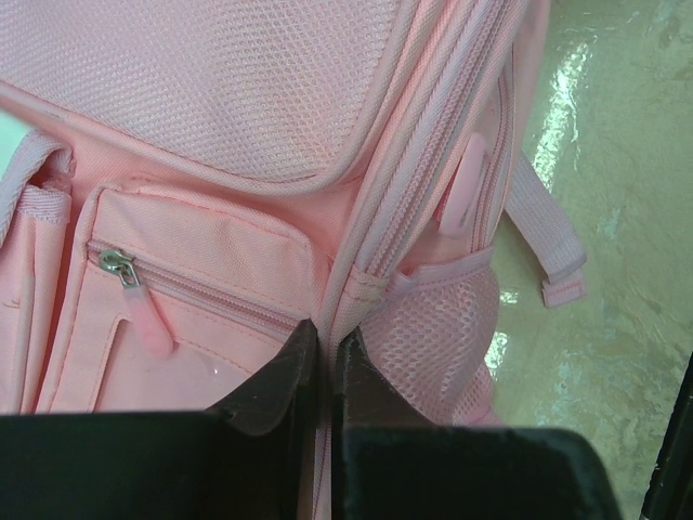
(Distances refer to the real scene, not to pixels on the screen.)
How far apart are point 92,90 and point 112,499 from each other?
0.151 m

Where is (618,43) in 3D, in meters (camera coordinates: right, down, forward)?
(0.162, -0.134, 0.255)

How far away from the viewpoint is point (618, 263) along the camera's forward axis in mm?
269

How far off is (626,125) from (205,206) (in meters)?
0.257

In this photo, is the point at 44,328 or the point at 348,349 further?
the point at 44,328

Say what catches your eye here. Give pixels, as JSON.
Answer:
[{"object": "mesh side pocket", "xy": [444, 325]}]

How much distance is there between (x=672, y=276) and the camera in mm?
265

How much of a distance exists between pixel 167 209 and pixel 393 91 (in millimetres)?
91

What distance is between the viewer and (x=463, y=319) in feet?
0.538

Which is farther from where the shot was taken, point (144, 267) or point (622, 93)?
point (622, 93)

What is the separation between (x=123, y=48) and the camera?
133 mm

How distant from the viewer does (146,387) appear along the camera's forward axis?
0.584ft

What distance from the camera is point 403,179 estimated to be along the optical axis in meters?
0.120

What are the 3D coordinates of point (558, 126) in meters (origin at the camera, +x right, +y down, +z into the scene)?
(0.130, -0.087, 0.266)

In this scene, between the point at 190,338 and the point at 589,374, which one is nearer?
the point at 190,338

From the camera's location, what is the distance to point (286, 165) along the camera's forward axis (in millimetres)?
127

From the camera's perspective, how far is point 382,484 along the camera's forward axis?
0.030m

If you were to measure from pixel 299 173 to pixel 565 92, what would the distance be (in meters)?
0.217
